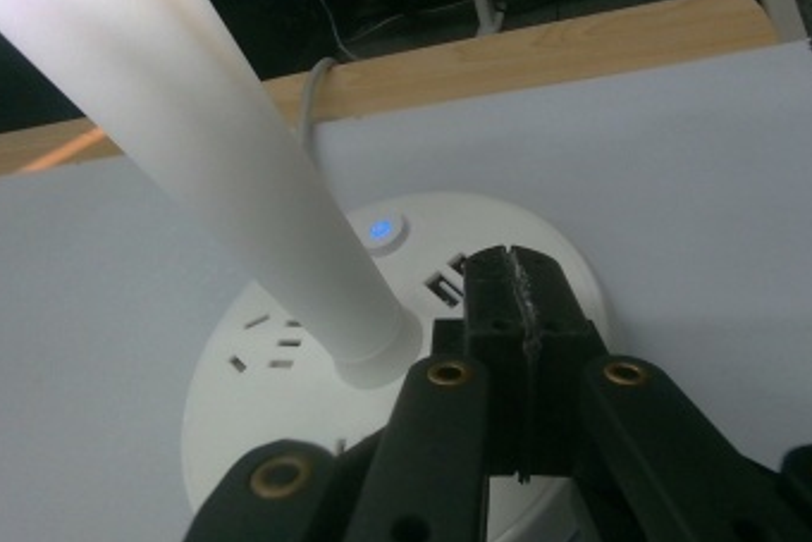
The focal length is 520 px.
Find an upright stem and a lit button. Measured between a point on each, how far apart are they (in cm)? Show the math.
Upright stem: pixel (237, 158), depth ≈ 7.8 cm
Lit button: pixel (380, 230), depth ≈ 16.0 cm
Difference across the image ≈ 1.1 cm
Depth difference = 16.0 − 7.8 = 8.2 cm
Total distance = √(difference across the image² + depth difference²) = √(1.1² + 8.2²) = 8.3 cm
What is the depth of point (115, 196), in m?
0.288
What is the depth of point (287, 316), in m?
0.151
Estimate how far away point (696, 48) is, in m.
0.260
